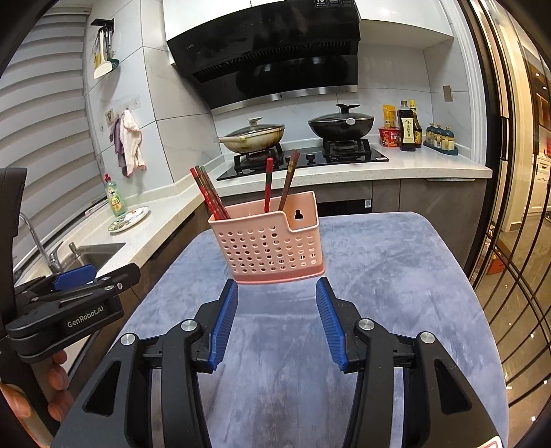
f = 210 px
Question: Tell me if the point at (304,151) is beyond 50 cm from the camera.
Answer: Yes

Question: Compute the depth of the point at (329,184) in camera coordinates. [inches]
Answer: 29.9 in

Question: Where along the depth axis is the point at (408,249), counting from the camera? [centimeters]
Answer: 38.8 cm

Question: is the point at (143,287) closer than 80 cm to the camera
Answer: Yes

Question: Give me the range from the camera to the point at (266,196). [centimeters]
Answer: 32.7 cm

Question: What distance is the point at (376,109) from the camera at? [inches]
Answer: 40.8 in

